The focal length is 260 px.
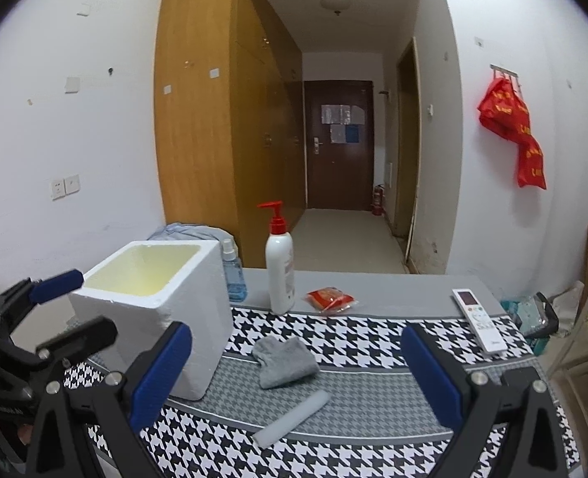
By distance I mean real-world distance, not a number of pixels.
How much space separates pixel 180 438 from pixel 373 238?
2796mm

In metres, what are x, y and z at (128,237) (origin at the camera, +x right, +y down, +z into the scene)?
(-1.002, -0.023, 1.298)

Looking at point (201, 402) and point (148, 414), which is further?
point (201, 402)

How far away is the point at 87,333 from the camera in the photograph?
9.4 centimetres

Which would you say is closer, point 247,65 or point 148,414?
point 148,414

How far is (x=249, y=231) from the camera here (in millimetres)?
1735

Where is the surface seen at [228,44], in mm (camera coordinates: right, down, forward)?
(-388, -1157, 1140)

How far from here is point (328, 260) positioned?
7.649ft

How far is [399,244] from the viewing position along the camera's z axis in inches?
102.10

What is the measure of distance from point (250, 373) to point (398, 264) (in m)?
2.132

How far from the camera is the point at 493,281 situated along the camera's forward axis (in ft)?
3.937

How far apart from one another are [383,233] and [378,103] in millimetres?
1988

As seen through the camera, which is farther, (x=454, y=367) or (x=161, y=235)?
(x=161, y=235)

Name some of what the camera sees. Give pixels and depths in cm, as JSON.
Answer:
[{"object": "white foam stick", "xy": [292, 418], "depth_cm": 24.0}, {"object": "white pump bottle", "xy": [281, 265], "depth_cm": 41.5}, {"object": "crumpled grey sock", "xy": [284, 363], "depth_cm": 31.5}, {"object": "white foam box", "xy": [154, 300], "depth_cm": 21.9}, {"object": "small blue spray bottle", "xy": [233, 276], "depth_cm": 47.9}, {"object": "houndstooth table cloth", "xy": [336, 458], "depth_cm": 19.2}]

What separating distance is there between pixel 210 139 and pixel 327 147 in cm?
260.0

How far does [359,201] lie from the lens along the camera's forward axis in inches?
151.26

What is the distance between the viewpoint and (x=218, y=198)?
1.515 m

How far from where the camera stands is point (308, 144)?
370.0 centimetres
